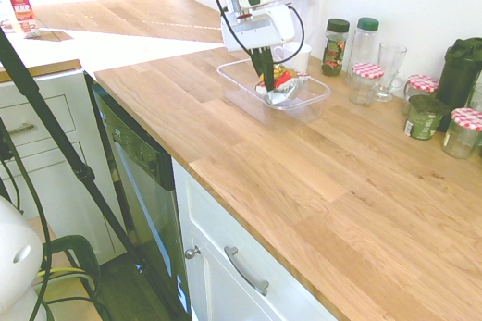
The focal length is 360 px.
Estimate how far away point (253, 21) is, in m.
0.75
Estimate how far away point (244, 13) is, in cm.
73.7
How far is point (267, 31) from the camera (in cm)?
72.9
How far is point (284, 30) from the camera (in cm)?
70.6
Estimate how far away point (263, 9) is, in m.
0.70
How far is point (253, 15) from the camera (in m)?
0.73
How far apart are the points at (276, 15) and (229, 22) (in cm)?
15.1
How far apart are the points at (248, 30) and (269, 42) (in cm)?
6.4
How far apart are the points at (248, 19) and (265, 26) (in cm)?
5.2
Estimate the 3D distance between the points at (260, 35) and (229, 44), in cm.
11.2
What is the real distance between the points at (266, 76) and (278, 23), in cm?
13.4
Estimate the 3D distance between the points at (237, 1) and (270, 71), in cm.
16.0
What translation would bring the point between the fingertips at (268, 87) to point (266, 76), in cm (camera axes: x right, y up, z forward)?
-0.2, 1.9, -2.6
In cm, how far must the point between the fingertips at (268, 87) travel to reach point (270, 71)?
3.8
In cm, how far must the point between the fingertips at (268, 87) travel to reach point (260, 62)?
6.1
